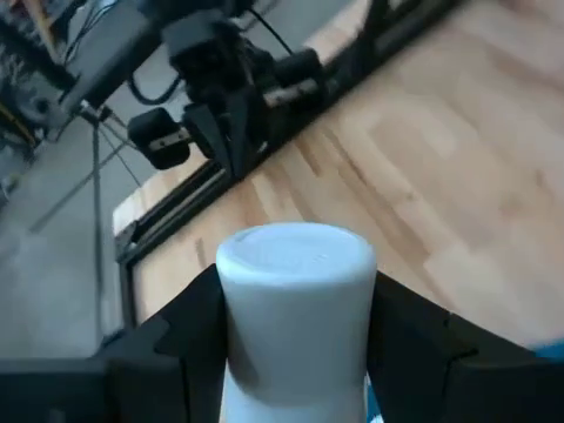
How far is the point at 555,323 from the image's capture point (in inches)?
13.57

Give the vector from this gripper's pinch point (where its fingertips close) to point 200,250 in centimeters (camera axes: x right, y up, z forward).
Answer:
(-14.2, -4.7, 52.9)

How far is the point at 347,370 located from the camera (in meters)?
0.09

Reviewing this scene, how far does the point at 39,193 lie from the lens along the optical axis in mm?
3456

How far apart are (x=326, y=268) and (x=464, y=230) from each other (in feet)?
1.27

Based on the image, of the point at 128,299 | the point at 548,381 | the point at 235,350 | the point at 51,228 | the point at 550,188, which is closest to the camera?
the point at 548,381

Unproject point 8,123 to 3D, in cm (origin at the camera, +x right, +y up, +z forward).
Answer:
(-267.3, 85.7, 353.2)

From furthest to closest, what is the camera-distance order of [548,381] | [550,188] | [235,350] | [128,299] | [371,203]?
1. [128,299]
2. [371,203]
3. [550,188]
4. [235,350]
5. [548,381]

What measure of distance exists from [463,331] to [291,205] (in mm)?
513

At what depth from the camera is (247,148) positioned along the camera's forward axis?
35.9 centimetres

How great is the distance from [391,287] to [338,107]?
57.8 cm

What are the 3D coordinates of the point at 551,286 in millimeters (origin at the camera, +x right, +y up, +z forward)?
(245, -68, 359)

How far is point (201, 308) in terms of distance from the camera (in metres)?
0.08

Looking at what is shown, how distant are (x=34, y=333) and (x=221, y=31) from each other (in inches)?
103.41

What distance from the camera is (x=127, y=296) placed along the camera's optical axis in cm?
63.6

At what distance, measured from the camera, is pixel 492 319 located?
365 millimetres

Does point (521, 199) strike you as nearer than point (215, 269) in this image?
No

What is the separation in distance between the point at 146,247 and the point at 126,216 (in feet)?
0.40

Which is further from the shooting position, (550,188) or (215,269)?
(550,188)

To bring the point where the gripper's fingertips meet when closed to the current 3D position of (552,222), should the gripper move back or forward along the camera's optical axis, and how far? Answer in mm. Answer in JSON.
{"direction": "forward", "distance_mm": 272}

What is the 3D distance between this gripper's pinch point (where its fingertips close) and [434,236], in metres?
0.37

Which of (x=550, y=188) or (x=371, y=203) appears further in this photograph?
(x=371, y=203)

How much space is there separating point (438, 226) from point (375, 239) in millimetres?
75

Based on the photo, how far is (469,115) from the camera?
49.8 centimetres

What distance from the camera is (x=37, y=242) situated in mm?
2954

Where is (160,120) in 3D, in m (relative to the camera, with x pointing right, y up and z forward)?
(-0.124, 0.092, 0.379)

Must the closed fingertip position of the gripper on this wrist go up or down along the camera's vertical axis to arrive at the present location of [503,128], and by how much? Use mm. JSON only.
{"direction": "up", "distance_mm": 117}
